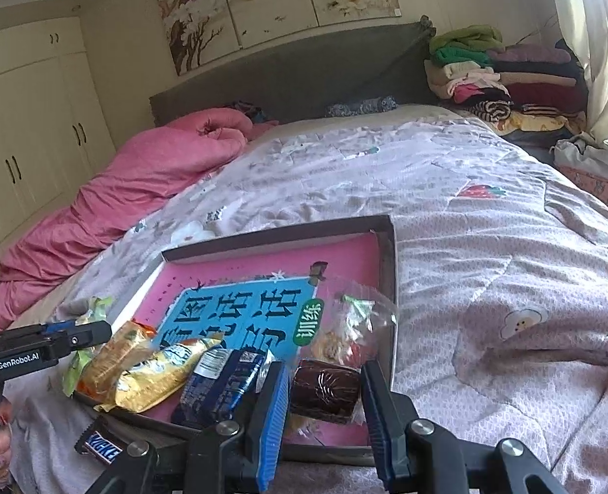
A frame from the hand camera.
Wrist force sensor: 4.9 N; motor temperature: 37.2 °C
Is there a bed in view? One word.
Yes
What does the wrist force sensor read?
It reads 4.9 N.
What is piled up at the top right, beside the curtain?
It is a stack of folded clothes or fabrics.
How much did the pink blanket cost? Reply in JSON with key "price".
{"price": "can't tell from the photo"}
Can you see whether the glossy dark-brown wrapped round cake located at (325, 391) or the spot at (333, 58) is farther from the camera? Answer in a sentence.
The spot at (333, 58) is farther.
